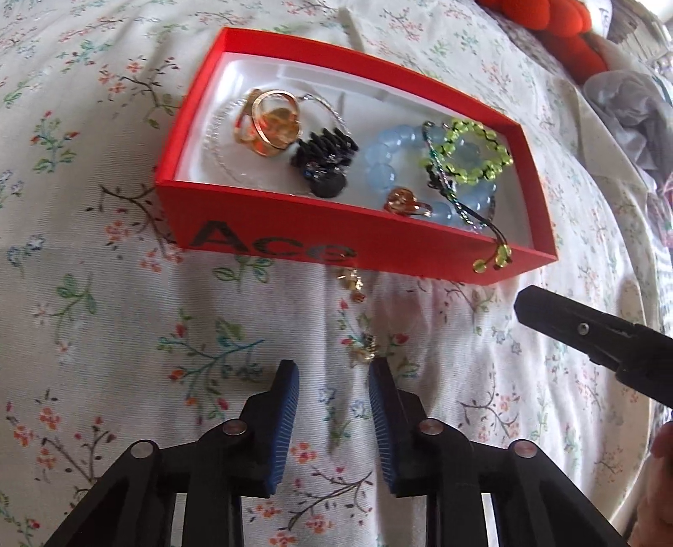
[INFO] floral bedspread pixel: (126, 337)
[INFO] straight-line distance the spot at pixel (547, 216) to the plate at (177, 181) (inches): not in this picture
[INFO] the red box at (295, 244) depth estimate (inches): 5.0
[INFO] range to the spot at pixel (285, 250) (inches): 5.3
